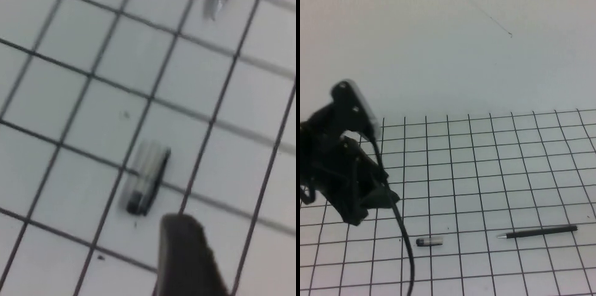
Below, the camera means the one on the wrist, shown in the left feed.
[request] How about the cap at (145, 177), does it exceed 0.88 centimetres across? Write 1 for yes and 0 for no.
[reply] 1
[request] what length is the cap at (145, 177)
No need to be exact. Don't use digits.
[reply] Five centimetres.
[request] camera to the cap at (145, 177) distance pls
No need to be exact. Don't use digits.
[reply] Thirty-three centimetres.
